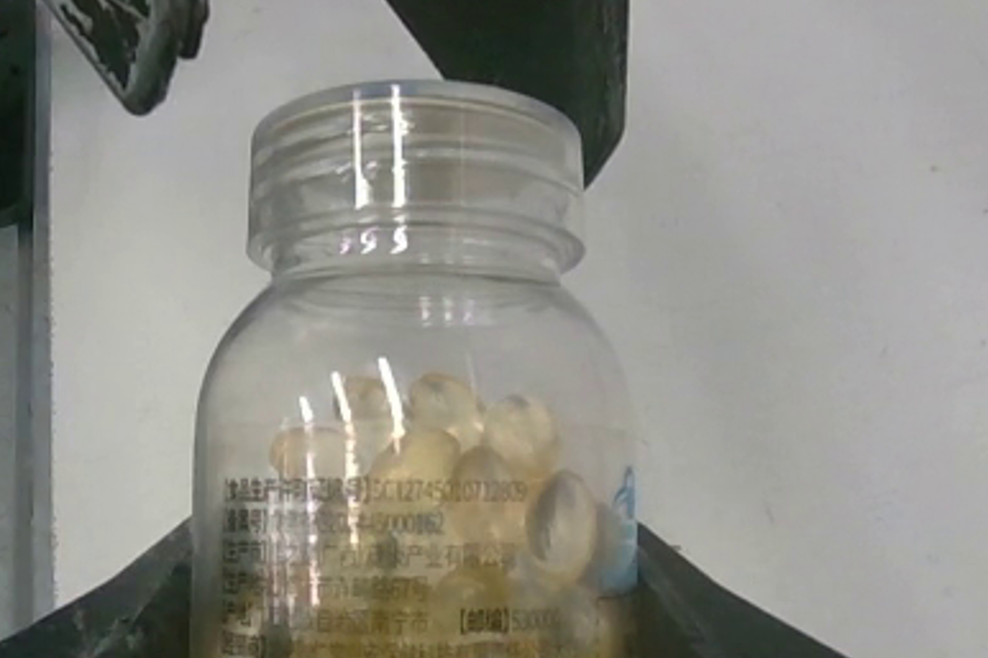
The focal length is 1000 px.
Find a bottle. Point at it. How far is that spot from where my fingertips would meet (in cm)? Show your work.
Where the fingertips would meet: at (416, 527), depth ≈ 14.9 cm
Bottle: at (418, 541), depth ≈ 9.2 cm
Ahead = object depth - fingertip depth = 9.2 - 14.9 = -5.7 cm
Right of the fingertips ≈ 0.1 cm
Down from the fingertips ≈ -0.5 cm
Straight-line distance = √(ahead² + right² + down²) = √((-5.7)² + 0.1² + (-0.5)²) = 5.7 cm
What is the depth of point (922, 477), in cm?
35.3
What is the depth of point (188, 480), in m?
0.402
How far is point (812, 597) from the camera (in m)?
0.337
